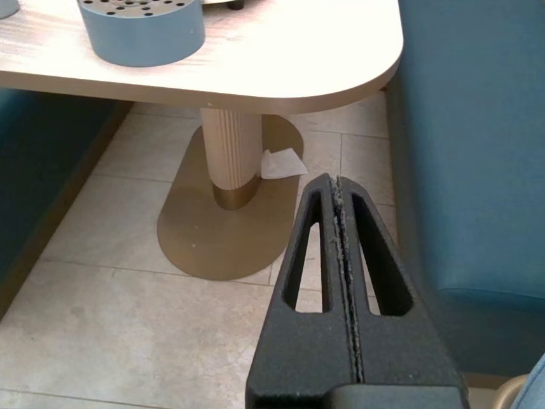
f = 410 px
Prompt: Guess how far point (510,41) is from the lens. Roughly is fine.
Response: 103 centimeters

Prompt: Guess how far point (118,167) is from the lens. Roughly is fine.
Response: 133 centimeters

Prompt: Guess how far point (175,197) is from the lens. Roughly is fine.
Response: 125 centimeters

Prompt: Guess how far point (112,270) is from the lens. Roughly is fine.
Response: 109 centimeters

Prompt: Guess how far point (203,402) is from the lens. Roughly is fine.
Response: 89 centimeters

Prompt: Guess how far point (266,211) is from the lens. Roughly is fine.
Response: 121 centimeters

